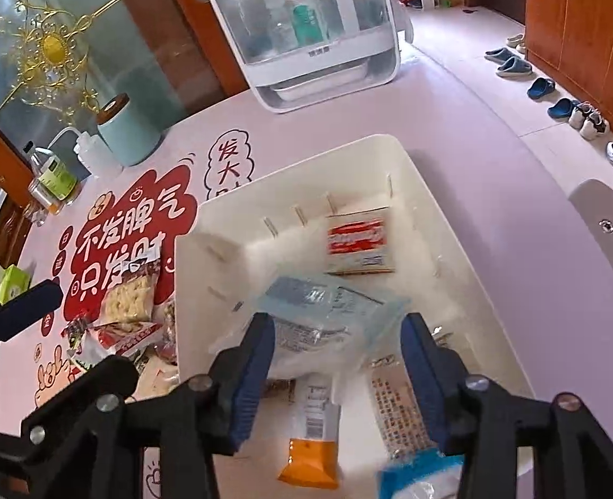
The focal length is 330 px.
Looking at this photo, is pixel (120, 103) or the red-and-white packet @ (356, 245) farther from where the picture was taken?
Pixel (120, 103).

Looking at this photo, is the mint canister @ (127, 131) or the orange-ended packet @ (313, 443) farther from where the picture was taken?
The mint canister.

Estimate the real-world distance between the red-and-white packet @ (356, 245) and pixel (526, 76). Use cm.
190.1 cm.

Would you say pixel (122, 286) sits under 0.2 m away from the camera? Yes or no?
No.

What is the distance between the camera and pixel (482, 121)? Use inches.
14.7 in.

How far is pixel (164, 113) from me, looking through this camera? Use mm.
672 mm.

